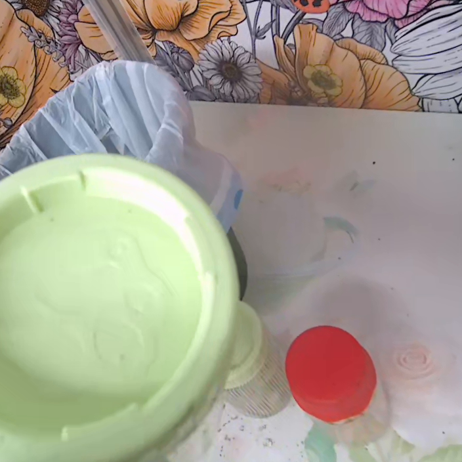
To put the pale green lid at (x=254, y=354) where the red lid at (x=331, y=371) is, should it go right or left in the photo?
right
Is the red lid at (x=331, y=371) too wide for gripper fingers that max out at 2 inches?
yes
